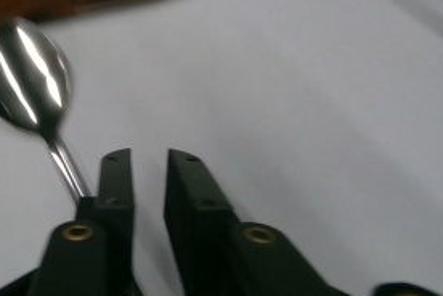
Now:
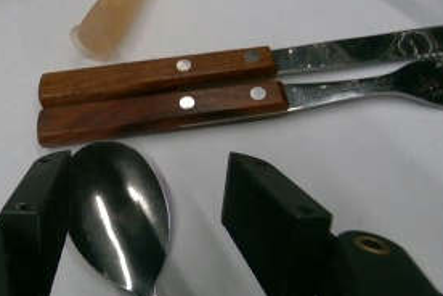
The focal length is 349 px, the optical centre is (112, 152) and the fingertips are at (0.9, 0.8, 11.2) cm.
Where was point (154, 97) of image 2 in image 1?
out of view
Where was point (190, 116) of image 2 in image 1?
[83, 3]
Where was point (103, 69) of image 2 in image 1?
out of view
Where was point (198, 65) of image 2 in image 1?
out of view
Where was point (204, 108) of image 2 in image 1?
out of view
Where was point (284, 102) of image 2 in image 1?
out of view
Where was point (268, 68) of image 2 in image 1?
out of view
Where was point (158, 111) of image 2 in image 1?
[58, 2]
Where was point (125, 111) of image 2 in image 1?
[31, 5]
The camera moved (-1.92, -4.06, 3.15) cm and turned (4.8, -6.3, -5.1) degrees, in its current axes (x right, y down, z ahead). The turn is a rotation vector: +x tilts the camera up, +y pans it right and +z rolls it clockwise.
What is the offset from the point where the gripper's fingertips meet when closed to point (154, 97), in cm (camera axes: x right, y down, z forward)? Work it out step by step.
Same point in image 1: out of view, so can't triangulate
Estimated depth ≈ 13.7 cm
Right of the camera = (x − centre x) × depth / focal length = (154 − 112) × 13.7 / 349 = 1.6 cm
Down from the camera = (y − centre y) × depth / focal length = (97 − 152) × 13.7 / 349 = -2.2 cm
From the fingertips = (right, down, depth) − fingertips = (1.6, -2.2, 13.7) − (0.9, 0.8, 11.2) = (0.7, -3.0, 2.5) cm
Between the fingers? no
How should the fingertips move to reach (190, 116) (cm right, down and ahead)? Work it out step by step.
Same point in image 1: (83, 3)
Lens distortion: small
With the camera's turn undone = (83, 3) rotated by (-4.8, 6.3, 5.1) degrees = (133, 36)
Shift in y = 36 − 116 = -80 px
Pixels from centre = 36 − 152 = -116 px
Depth = (focal length × move down − pixels from centre × move ahead) / shift = (349 × (-4.06) − (-116) × 3.15) / (-80) = (-1416.94 − (-365.4)) / (-80) = -1051.54 / (-80) = 13.1 cm
Right of the camera = (x − centre x) × depth / focal length = (190 − 112) × 13.1 / 349 = 2.9 cm
Down from the camera = (y − centre y) × depth / focal length = (116 − 152) × 13.1 / 349 = -1.4 cm
From the fingertips = (right, down, depth) − fingertips = (2.9, -1.4, 13.1) − (0.9, 0.8, 11.2) = (2.0, -2.2, 1.9) cm
Between the fingers? no
